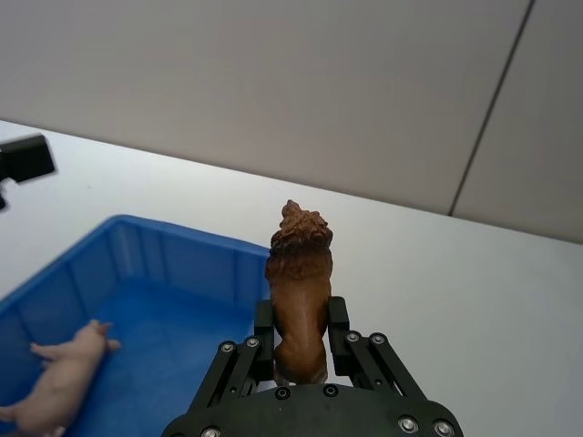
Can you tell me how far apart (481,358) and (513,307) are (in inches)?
3.57

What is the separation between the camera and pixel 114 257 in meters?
0.336

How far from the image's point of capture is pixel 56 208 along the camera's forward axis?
0.458 metres

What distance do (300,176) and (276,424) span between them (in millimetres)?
490

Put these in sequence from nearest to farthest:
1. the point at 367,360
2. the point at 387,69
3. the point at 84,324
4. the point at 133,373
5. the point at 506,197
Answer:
the point at 367,360 < the point at 133,373 < the point at 84,324 < the point at 387,69 < the point at 506,197

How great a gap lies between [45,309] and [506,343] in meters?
0.400

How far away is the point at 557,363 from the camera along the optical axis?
1.059ft

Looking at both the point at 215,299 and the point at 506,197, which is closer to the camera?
the point at 215,299

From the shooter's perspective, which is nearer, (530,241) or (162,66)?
(530,241)

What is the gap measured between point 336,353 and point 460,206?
0.448 m

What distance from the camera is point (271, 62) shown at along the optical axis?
49.2 centimetres

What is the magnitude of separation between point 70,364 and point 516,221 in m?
0.556

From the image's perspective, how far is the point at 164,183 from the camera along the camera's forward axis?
20.94 inches

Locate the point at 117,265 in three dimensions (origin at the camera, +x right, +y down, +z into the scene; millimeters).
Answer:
(-165, 45, 343)

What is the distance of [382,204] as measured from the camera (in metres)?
0.533

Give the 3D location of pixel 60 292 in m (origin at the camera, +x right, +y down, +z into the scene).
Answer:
(-0.182, 0.059, 0.282)

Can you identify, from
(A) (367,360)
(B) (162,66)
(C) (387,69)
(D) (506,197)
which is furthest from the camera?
(B) (162,66)

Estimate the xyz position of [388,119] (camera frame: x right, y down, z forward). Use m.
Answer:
(0.134, -0.135, 0.487)

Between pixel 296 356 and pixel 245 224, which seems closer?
pixel 296 356

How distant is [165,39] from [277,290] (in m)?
0.486

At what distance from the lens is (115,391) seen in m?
0.267

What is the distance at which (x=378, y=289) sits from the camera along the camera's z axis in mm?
386

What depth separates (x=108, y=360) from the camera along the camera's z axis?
0.287m
